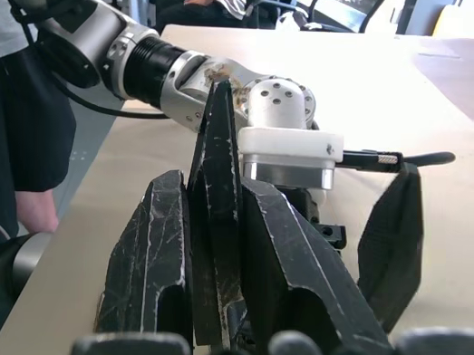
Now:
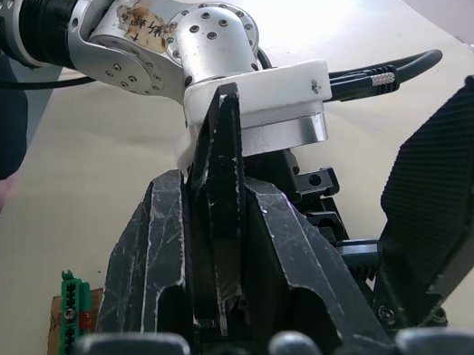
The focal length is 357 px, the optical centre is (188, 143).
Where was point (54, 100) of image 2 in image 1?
[118, 128]
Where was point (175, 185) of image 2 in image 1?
on the gripper
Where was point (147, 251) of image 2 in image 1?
on the gripper
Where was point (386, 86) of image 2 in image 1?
[392, 166]
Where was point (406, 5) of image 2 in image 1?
[441, 94]
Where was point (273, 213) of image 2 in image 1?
on the gripper
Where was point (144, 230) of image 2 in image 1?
on the gripper
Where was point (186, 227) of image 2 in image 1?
on the gripper
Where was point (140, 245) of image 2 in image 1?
on the gripper
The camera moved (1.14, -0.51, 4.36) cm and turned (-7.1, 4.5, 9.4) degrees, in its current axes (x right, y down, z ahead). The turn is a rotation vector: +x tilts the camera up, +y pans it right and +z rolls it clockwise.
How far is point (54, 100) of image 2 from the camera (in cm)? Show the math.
Match in image 1: (118, 128)
Lens distortion: small
Without the rotation = (118, 128) rotated by (7.1, -4.5, -9.4) degrees = (82, 97)
Parallax in x = 82 − 54 = 28 px
Pixels from centre = 82 − 188 = -106 px
Depth = (focal length × move right − pixels from centre × move ahead) ÷ parallax = (357 × 1.14 − (-106) × 4.36) ÷ 28 = (406.98 − (-462.16)) ÷ 28 = 869.14 ÷ 28 = 31.0 cm
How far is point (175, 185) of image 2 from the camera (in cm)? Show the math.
Match in image 1: it moves with the camera, so can't triangulate
Depth ≈ 7.8 cm
